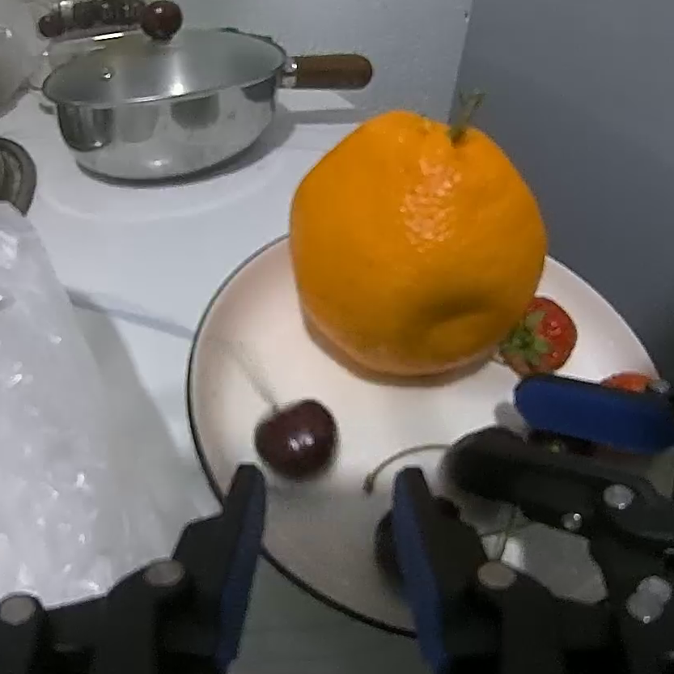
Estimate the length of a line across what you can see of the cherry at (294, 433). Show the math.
Actual size ≈ 2.4 cm
Edges: (283, 408), (315, 479)
Size in pixels = √((315 - 283)² + (479 - 408)²) = 78 px
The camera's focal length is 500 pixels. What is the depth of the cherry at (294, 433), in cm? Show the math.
Distance = focal length × actual size / size in pixels = 500 × 2.4 / 78 = 15.4 cm
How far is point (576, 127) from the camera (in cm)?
36.5
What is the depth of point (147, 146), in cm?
26.0
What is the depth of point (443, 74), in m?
0.685
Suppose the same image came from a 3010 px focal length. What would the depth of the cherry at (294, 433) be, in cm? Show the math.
Distance = focal length × actual size / size in pixels = 3010 × 2.4 / 78 = 92.6 cm
